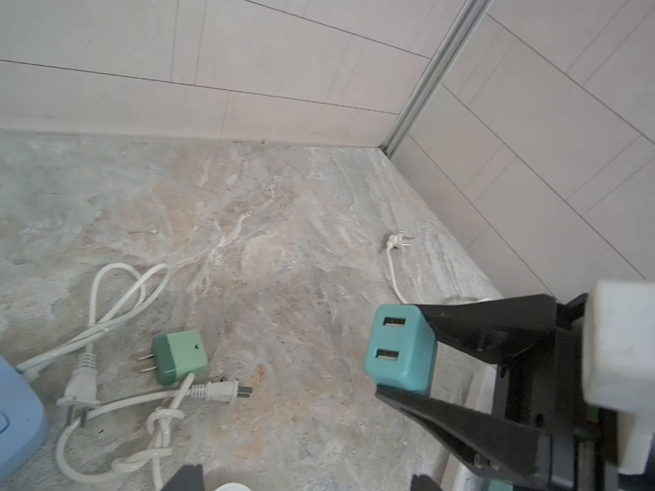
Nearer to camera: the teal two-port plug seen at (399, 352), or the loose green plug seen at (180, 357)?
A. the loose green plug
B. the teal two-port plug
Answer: B
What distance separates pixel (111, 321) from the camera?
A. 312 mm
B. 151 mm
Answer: A
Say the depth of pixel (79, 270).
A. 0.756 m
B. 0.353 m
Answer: B
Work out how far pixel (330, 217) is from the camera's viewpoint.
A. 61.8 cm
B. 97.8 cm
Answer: A
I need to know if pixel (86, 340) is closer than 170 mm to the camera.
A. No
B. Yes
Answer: A
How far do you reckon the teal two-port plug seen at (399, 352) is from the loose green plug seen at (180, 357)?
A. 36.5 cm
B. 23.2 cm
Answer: B
